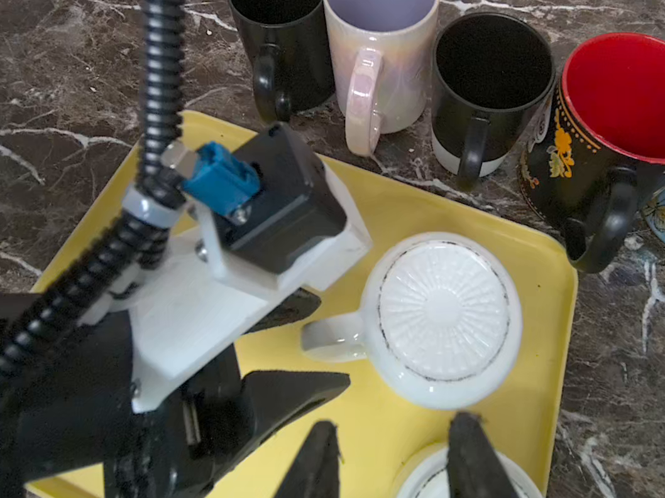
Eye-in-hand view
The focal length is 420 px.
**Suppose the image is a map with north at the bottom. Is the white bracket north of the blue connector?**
Yes

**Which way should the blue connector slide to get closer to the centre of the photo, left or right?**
Right

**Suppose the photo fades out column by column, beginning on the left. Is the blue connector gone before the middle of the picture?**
Yes

